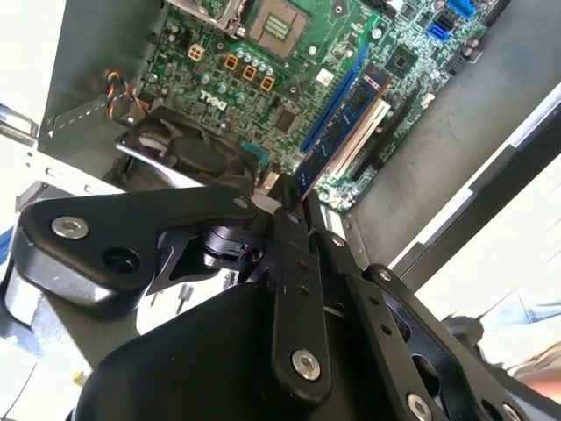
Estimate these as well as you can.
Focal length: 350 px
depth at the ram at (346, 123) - 141 mm.
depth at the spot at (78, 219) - 74 mm.
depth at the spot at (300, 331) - 69 mm.
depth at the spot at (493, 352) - 845 mm.
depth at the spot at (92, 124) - 259 mm.
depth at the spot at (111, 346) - 65 mm.
